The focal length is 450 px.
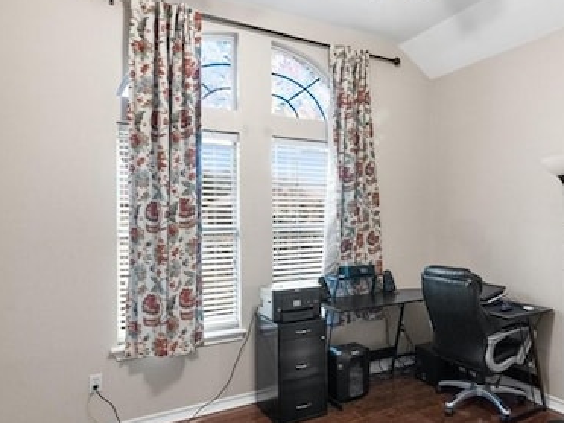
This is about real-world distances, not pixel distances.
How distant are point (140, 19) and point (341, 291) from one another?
2.51 m

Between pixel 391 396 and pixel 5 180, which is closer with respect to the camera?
pixel 5 180

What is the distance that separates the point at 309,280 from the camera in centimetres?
389

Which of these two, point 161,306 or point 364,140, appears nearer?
point 161,306

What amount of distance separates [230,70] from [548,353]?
330 centimetres

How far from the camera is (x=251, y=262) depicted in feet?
11.8

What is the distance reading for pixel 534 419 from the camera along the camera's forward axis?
2955 mm

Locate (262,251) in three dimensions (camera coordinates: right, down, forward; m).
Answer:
(-0.13, 0.32, 3.62)

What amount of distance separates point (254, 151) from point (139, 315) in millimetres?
1431

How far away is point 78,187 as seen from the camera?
10.2ft

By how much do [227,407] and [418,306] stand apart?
1959 mm

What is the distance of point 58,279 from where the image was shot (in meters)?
3.06

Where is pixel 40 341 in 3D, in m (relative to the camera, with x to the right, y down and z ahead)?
(-1.44, 0.79, 3.02)

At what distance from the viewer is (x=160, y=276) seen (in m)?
3.11

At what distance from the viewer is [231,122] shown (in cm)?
351

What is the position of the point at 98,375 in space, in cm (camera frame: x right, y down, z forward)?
(-115, 105, 314)

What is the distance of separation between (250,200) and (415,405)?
6.66 ft

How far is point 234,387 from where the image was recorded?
351 cm

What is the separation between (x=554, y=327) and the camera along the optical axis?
309cm

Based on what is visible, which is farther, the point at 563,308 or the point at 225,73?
the point at 225,73

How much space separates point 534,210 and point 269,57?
243 cm
